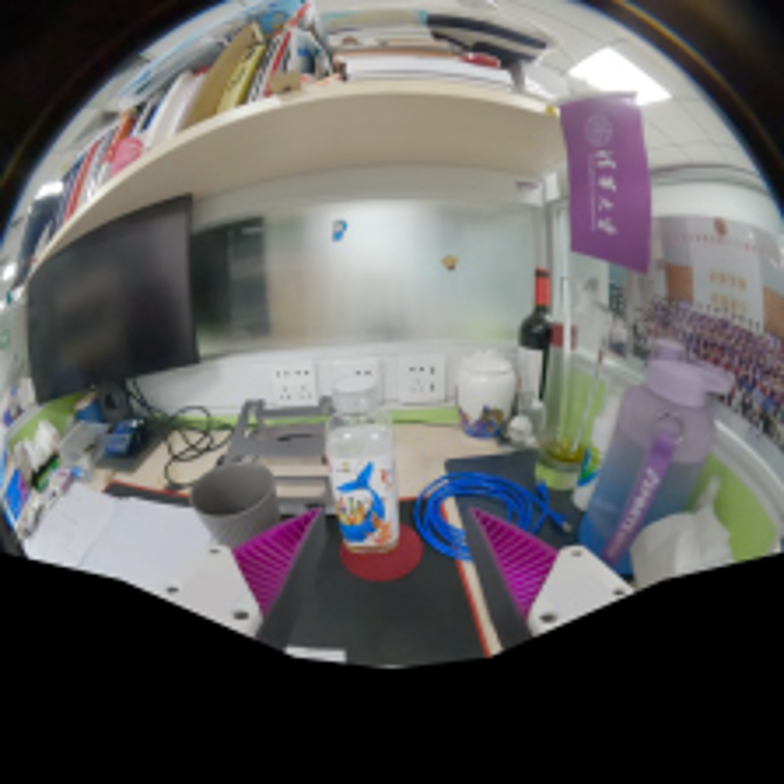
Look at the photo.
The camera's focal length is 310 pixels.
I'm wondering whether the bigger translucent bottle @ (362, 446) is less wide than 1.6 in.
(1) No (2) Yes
1
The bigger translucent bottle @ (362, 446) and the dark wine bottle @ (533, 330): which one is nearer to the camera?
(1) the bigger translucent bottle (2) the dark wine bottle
1
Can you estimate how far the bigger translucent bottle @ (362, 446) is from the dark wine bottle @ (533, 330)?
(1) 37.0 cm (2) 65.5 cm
1
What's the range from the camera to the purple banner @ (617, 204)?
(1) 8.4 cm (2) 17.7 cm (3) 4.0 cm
2
